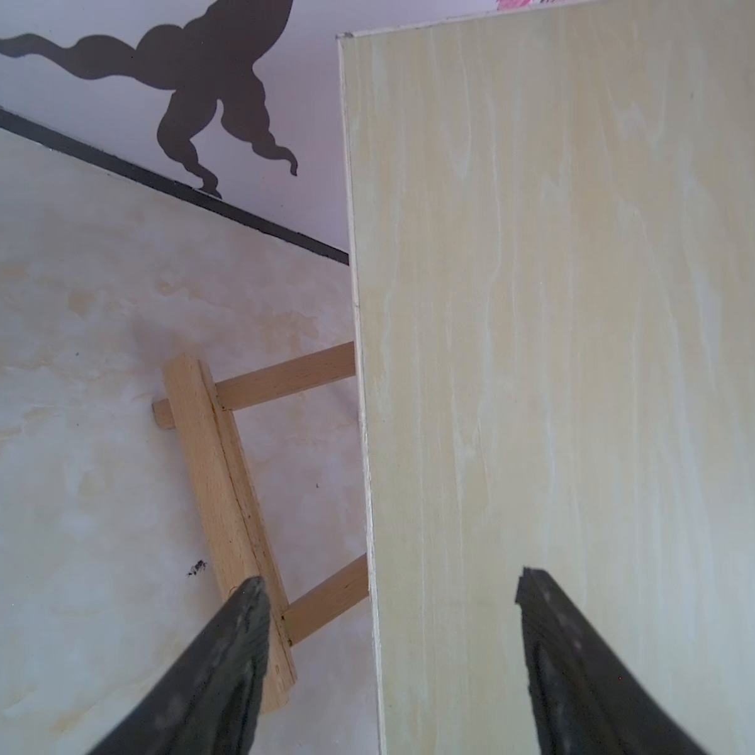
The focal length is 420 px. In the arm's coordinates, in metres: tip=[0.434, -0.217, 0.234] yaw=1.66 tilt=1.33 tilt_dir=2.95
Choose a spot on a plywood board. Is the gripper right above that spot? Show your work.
Plywood board: at (669, 200)
Where the gripper would land: (59, 691)
Gap right in the image ≈ 0.064 m
Gap up in the image ≈ 0.135 m
Image right, in the arm's axes = (cos(yaw), sin(yaw)) = (cos(1.66), sin(1.66)) = (-0.089, 0.996)
Image up, in the arm's axes = (-sin(yaw), cos(yaw)) = (-0.996, -0.089)
Move = gap right · image right + gap up · image up = 0.064 · (-0.089, 0.996) + 0.135 · (-0.996, -0.089) = (-0.140, 0.052) m
Target = tip + move = (0.434, -0.217) + (-0.140, 0.052) = (0.294, -0.165) m
Length of the move = √((-0.140)² + 0.052²) = 0.149 m
Lined up (within 0.02 m)? 0.149 ≥ 0.02, so no
